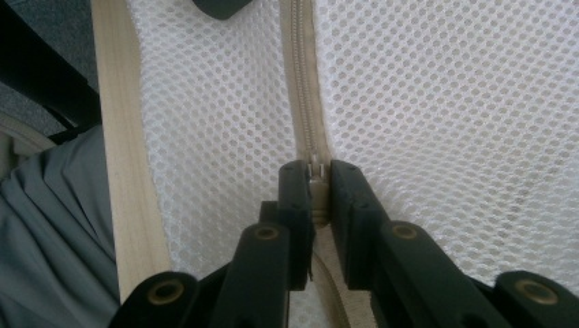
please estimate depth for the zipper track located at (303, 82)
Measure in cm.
Around 10.6 cm.
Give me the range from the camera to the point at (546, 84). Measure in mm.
Around 123 mm.
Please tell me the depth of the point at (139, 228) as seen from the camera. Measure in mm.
Around 132 mm.
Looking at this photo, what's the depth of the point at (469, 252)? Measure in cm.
Around 9.5 cm.
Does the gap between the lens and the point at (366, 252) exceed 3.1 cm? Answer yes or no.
Yes.
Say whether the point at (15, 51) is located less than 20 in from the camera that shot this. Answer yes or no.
Yes.
